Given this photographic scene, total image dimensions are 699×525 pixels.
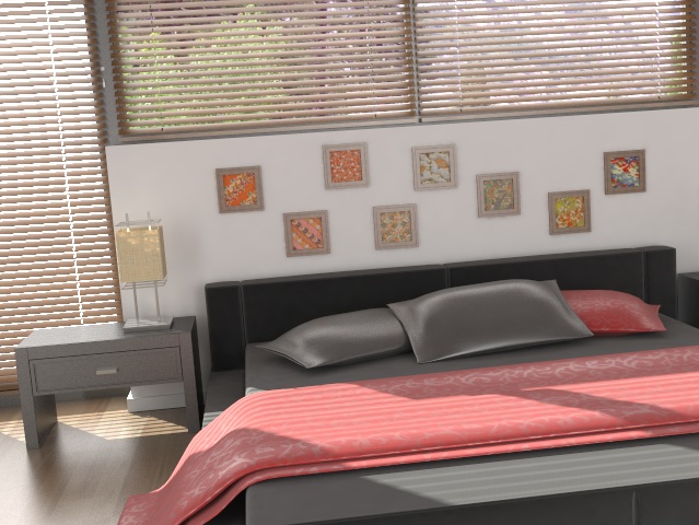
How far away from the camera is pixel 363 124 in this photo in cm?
466

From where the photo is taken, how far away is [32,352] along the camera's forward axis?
392 centimetres

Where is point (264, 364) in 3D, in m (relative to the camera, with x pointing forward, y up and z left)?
(3.82, -0.40, 0.33)

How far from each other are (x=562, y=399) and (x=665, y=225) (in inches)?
80.4

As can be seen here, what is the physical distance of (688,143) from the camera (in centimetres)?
457

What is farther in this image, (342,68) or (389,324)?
(342,68)

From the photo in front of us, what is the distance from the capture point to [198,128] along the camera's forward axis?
459cm

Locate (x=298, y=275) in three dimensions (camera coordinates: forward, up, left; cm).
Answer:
(445, -6, 23)

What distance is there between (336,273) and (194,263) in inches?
25.5

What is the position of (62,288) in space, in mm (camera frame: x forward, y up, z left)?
(4610, -122, 1350)

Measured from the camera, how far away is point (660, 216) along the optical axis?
15.1 ft

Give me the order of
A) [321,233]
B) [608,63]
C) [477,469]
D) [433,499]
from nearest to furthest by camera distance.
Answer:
1. [433,499]
2. [477,469]
3. [321,233]
4. [608,63]

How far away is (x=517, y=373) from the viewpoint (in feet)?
10.7

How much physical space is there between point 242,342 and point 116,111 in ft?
4.09

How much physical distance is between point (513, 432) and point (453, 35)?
102 inches

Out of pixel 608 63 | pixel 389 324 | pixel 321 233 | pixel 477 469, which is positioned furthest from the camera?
pixel 608 63

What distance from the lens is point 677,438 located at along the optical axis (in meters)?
2.60

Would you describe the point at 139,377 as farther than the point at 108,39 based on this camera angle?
No

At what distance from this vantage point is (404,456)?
255 centimetres

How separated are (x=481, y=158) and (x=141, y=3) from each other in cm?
173

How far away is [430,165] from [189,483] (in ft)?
7.24

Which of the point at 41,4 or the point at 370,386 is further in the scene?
the point at 41,4

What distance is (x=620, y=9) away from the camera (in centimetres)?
480
